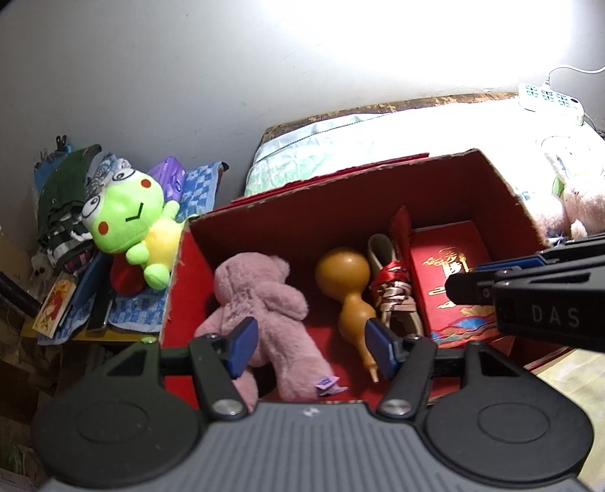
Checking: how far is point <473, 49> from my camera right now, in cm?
45.2
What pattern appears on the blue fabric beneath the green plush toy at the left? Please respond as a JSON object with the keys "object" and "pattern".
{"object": "blue fabric", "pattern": "checked"}
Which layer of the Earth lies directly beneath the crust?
The mantle lies directly beneath the Earth's crust.
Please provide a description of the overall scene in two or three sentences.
An open red box containing several objects, including a plush toy, stands in front of a black gripper. A surface covered with pale fabric lies behind the box, and a collection of assorted belongings is piled to the left. A plain wall forms the background, with bright light falling on the right side.
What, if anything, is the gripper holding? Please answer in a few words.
Nothing; it is empty.
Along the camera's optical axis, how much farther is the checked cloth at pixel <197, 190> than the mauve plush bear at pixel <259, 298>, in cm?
35.3
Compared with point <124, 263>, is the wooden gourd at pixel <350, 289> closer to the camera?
yes
